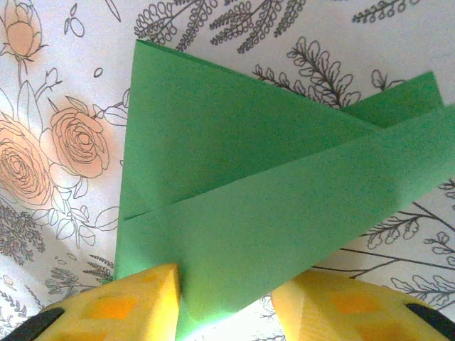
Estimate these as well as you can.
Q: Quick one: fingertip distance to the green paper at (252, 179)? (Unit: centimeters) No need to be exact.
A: 4 cm.
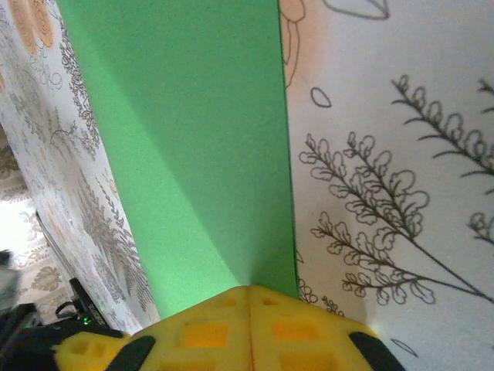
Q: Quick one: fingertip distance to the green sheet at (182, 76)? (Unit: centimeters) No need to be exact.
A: 7 cm.
